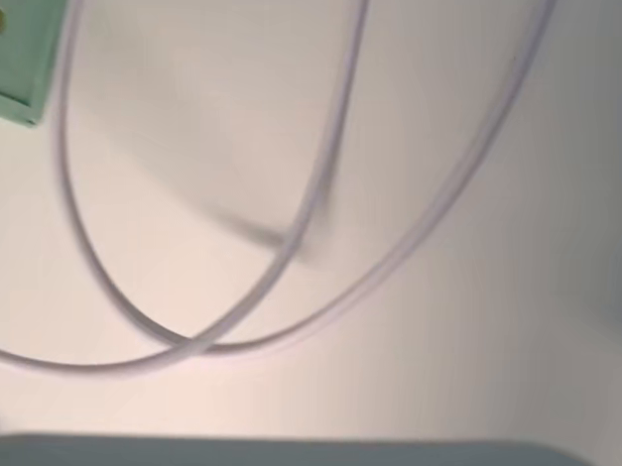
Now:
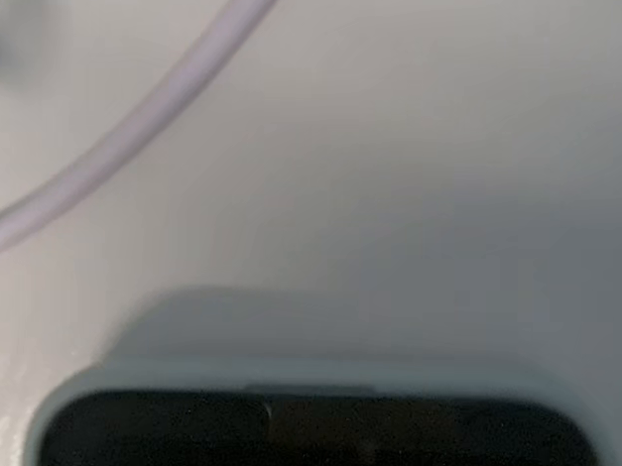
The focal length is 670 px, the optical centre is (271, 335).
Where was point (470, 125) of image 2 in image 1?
[538, 298]
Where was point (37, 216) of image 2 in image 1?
[326, 337]
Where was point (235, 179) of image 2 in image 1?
[422, 322]
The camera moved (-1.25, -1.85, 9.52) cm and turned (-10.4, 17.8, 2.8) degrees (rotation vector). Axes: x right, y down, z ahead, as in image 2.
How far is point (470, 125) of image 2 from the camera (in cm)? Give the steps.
Match in image 1: (538, 298)
Lens distortion: small, but non-square pixels can throw off triangulation
Estimated depth ~ 8.2 cm
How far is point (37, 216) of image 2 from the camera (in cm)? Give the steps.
Match in image 1: (326, 337)
Lens distortion: small, but non-square pixels can throw off triangulation
Estimated depth ~ 9.2 cm
